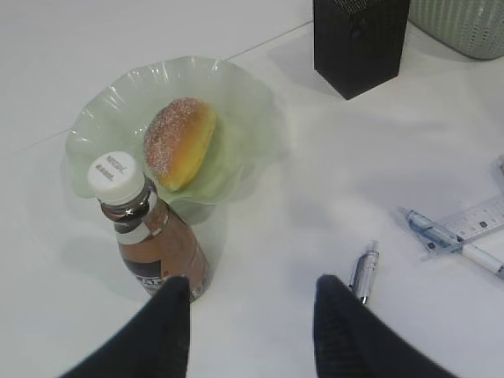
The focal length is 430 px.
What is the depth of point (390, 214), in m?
0.405
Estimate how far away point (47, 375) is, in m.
0.367
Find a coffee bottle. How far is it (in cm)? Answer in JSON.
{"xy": [159, 247], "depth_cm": 30.9}
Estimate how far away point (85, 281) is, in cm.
41.3
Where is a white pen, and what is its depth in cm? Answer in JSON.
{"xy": [433, 231], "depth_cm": 37.9}
